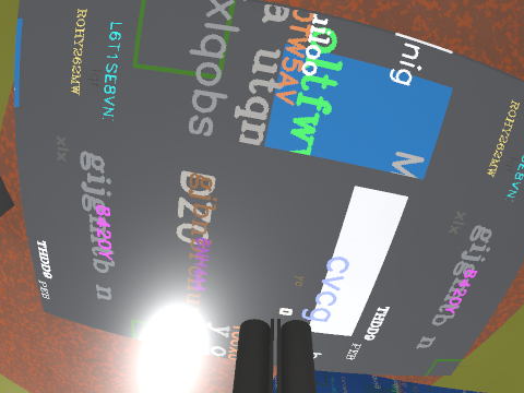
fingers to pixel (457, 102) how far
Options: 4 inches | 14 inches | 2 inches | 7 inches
4 inches
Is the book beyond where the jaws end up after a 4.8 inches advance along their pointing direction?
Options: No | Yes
No
